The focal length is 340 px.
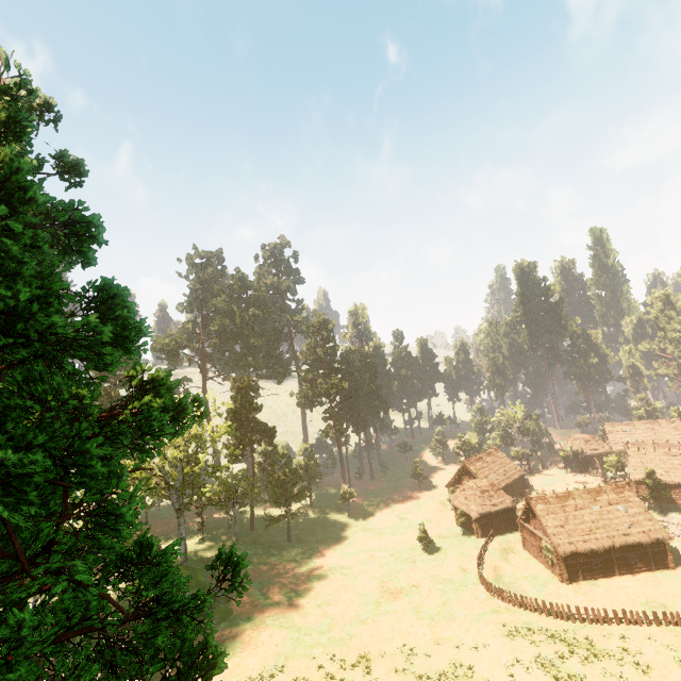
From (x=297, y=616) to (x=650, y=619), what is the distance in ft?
99.9

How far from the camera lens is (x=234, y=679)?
27578 mm

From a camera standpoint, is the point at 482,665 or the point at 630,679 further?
the point at 482,665

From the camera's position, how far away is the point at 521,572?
39844mm

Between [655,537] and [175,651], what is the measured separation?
5119 centimetres

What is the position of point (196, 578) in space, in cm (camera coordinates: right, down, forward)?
(-1639, 2704, 3872)

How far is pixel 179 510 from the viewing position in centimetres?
3925

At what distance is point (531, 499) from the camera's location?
41.7m

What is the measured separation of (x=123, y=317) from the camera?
7602 mm

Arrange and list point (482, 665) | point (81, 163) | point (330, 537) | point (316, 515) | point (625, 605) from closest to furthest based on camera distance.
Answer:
1. point (81, 163)
2. point (482, 665)
3. point (625, 605)
4. point (330, 537)
5. point (316, 515)

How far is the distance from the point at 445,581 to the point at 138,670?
1575 inches

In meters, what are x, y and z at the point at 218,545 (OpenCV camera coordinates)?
(-17.47, 29.36, 48.81)

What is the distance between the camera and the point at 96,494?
21.8 ft

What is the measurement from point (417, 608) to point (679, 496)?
144 ft

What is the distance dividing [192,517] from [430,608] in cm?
4727

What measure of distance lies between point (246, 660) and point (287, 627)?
490cm

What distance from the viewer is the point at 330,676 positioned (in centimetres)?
2692

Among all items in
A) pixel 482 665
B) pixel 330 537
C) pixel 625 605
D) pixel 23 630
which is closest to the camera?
pixel 23 630

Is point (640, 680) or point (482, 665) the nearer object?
point (640, 680)

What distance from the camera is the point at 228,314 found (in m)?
74.2

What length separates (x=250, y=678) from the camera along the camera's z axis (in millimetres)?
27562

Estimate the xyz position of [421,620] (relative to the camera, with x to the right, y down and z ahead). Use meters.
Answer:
(7.74, 26.66, 32.38)

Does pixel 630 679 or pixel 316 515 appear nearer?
pixel 630 679
